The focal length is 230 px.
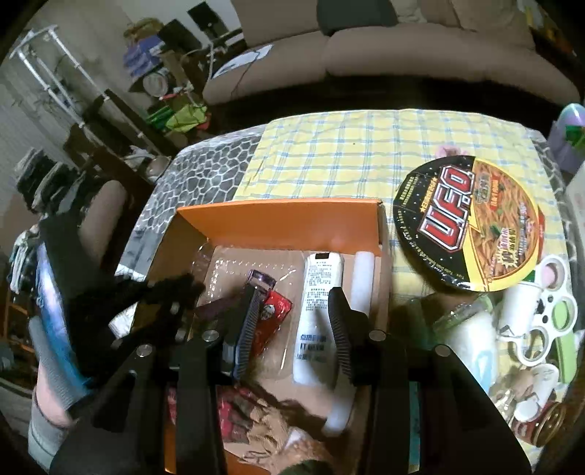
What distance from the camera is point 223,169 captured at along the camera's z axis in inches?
16.76

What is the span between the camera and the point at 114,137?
108.0 centimetres

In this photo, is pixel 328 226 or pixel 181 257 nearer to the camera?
pixel 328 226

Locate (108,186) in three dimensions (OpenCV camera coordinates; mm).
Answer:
(-820, -222, 753)

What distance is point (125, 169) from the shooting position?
0.803 meters

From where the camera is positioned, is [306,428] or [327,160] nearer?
[306,428]

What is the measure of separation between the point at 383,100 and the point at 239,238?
30.93 inches

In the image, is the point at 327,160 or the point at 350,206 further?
the point at 327,160

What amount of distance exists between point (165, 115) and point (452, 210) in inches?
68.04

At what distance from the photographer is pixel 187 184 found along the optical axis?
1.505 feet

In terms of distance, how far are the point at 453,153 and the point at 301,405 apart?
1.159 feet

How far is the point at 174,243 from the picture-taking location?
0.258 meters

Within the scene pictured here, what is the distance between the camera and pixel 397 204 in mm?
203

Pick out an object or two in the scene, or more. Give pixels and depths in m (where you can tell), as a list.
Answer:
- yellow checked cloth [347,154]: 0.322 m
- red packet [276,311]: 0.241 m
- sofa [402,48]
- palette tray [541,318]
- white roll [364,278]: 0.221 m
- round UFO noodle bowl [468,223]: 0.156 m

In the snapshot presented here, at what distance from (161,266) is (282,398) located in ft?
0.679

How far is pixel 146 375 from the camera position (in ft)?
0.171

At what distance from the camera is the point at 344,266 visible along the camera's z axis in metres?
0.240

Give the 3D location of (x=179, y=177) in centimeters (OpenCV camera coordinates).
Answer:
(-27.2, -14.3, 49.0)
